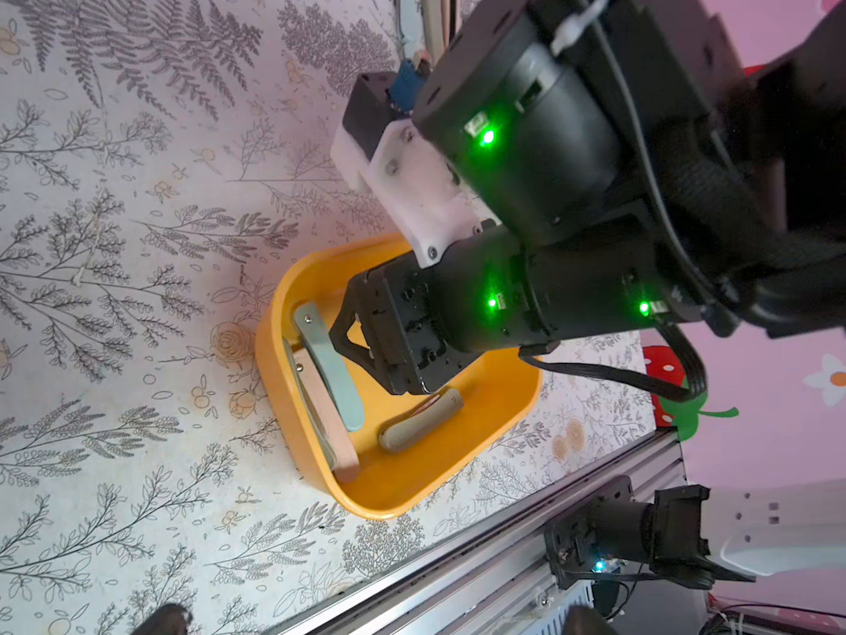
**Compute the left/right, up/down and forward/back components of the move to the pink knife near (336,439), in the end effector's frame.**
left 4 centimetres, down 9 centimetres and forward 20 centimetres

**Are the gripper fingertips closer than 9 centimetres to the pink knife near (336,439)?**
no

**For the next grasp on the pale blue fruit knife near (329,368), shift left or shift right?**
left

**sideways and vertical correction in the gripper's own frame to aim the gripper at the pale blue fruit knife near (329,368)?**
left 4 centimetres and down 5 centimetres

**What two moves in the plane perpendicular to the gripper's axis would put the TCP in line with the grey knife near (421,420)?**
right 3 centimetres and down 10 centimetres

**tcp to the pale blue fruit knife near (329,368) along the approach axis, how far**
22 centimetres

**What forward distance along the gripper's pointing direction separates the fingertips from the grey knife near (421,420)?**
25 centimetres

